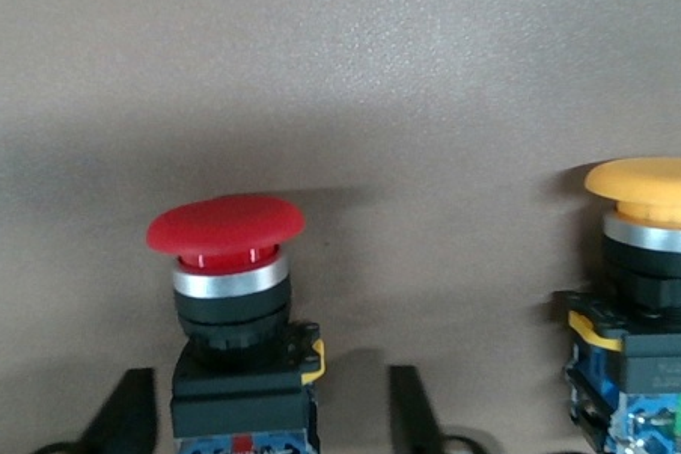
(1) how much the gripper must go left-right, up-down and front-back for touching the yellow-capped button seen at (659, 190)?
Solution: 9.4 centimetres to the right, 5.9 centimetres up, 1.9 centimetres back
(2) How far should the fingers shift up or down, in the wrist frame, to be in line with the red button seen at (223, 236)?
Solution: 4.9 centimetres up
